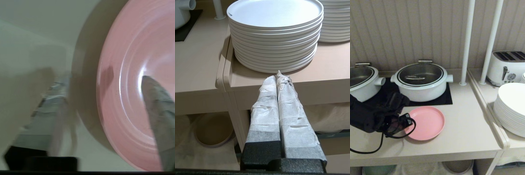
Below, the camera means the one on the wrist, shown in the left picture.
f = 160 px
(1) Which is nearest the camera out of point 1,45 and point 132,61?
Solution: point 1,45
(2) What is the depth value of point 37,71? No need to be exact.
Solution: 13 cm
(3) What's the depth of point 107,64 in this frame? No need to be exact.
Solution: 14 cm
(4) Say the depth of point 36,100. No need to be exact.
Solution: 14 cm
(5) Checking: how far is point 68,33 from my camera right now? No need to be exact.
Solution: 13 cm
(6) How much is the distance from point 107,64 to point 71,58? No need to be exact.
Solution: 3 cm
